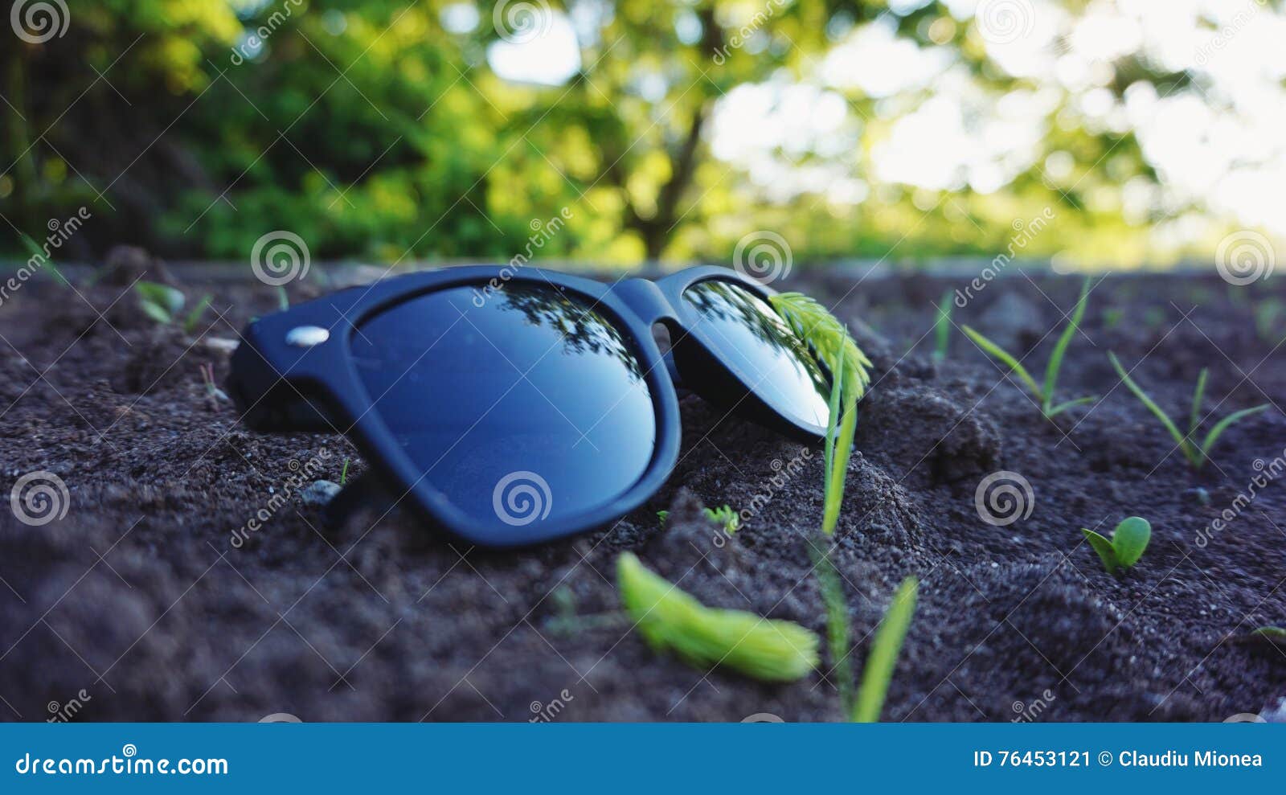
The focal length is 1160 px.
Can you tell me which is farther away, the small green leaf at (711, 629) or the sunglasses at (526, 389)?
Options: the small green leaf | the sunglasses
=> the sunglasses
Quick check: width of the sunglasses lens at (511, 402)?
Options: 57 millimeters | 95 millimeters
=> 57 millimeters
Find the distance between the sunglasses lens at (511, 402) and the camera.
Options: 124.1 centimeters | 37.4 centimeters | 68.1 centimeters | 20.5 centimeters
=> 20.5 centimeters
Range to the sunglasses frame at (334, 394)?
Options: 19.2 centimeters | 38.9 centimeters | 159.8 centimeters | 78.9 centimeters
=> 19.2 centimeters
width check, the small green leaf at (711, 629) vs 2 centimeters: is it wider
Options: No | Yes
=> No
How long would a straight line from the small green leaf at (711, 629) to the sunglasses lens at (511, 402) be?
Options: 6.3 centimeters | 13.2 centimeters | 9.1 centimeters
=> 6.3 centimeters
